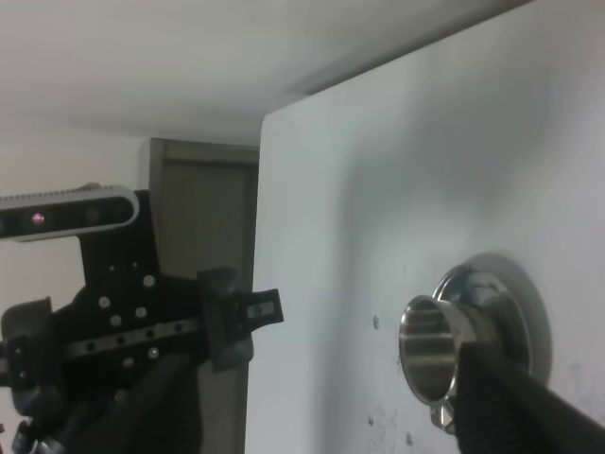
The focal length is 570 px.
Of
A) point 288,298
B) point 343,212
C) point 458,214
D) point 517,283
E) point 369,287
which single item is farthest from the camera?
point 288,298

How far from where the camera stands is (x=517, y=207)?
305 mm

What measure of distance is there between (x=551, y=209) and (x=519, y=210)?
0.023 m

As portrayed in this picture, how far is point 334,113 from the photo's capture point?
55.5 cm

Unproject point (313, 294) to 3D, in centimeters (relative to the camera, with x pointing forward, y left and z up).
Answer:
(59.4, -0.8, -6.8)

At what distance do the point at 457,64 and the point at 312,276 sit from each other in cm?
29.5

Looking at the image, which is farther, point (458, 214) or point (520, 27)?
point (458, 214)

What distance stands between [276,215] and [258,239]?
89 mm

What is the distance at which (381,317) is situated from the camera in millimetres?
450

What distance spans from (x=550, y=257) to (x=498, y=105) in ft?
0.306

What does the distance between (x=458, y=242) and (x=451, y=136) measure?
68mm

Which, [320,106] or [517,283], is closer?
[517,283]

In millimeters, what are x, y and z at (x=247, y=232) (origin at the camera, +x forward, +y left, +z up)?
(980, 99, -6)

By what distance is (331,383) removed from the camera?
54.1 centimetres

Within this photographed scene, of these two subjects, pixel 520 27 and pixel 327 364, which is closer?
pixel 520 27

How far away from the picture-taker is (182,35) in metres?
0.468

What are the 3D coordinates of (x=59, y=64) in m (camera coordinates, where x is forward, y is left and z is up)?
(0.557, 0.236, 0.157)

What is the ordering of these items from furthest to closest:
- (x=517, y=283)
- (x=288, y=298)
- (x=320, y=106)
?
(x=288, y=298) → (x=320, y=106) → (x=517, y=283)

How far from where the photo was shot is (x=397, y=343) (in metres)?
0.425

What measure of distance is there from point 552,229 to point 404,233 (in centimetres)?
14.6

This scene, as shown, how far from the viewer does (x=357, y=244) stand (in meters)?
0.493

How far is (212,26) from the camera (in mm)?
445

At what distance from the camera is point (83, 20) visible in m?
0.442
